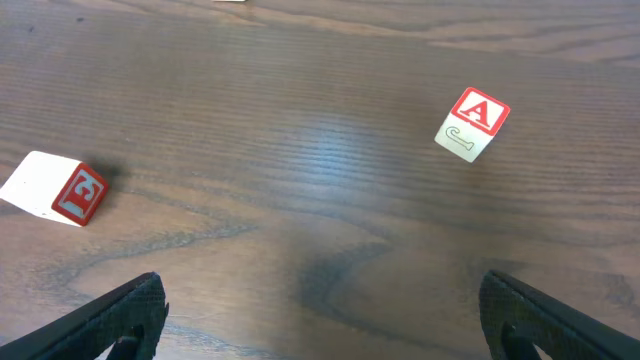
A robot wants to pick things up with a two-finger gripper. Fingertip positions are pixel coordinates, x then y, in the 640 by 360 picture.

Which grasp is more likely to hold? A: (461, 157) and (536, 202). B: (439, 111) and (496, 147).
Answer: B

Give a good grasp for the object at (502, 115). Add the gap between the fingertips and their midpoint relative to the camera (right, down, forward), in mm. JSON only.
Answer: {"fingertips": [[431, 113], [500, 152]], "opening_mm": 51, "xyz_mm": [101, -31, 220]}

